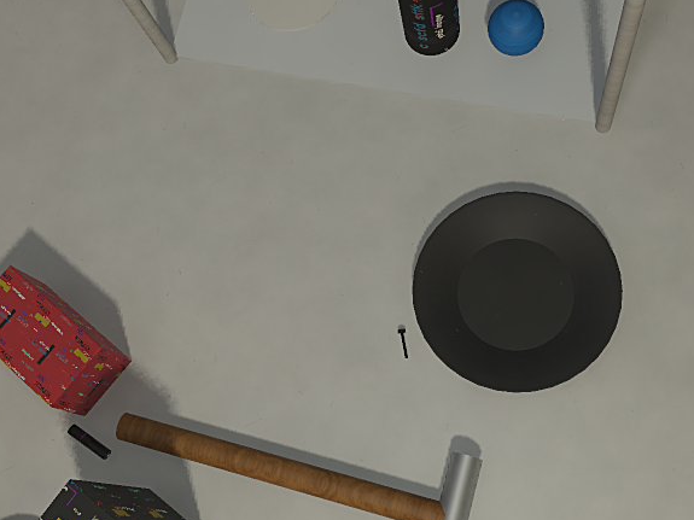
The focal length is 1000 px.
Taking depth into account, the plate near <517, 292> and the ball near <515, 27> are twenty-four centimetres apart.
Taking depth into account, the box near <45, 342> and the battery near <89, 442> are eleven centimetres apart.
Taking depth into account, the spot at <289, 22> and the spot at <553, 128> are twenty-eight centimetres apart.
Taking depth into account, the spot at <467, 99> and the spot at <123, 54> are thirty-five centimetres apart.
